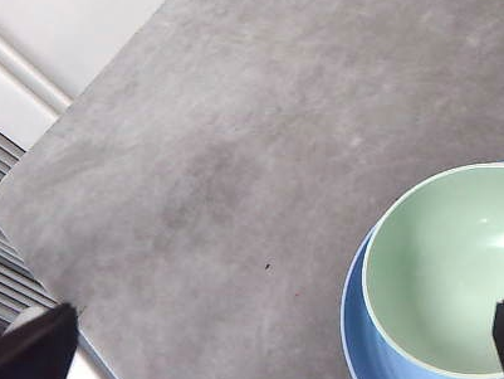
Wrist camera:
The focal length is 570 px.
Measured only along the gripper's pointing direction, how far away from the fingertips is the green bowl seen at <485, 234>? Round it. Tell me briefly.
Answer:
23 cm along the approach axis.
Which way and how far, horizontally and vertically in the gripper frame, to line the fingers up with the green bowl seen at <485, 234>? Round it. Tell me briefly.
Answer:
The gripper should go 13 cm right and 9 cm down.
